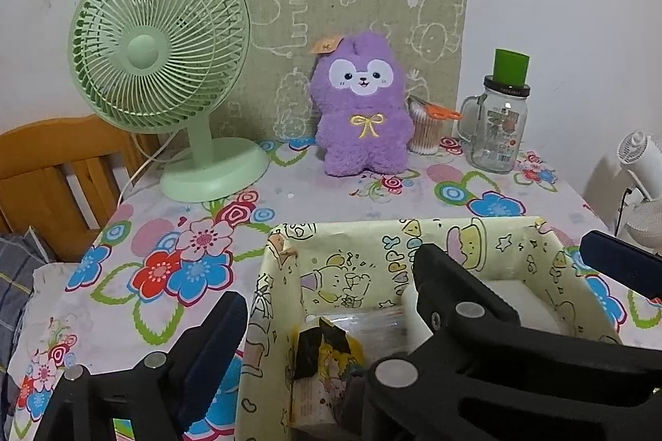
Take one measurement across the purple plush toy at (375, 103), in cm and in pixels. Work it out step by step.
True span ≈ 12.0 cm
Endpoints: (320, 111), (405, 99)
Span in the image = √((405 − 320)² + (111 − 99)²) = 86 px
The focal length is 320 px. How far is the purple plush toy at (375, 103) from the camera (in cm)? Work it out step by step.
Depth = focal length × true span / span in the image = 320 × 12.0 / 86 = 44.7 cm
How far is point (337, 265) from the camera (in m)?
0.209
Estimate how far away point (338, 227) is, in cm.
19.5
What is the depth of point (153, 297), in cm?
25.7
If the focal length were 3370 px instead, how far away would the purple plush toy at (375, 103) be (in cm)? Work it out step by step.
Depth = focal length × true span / span in the image = 3370 × 12.0 / 86 = 470.2 cm
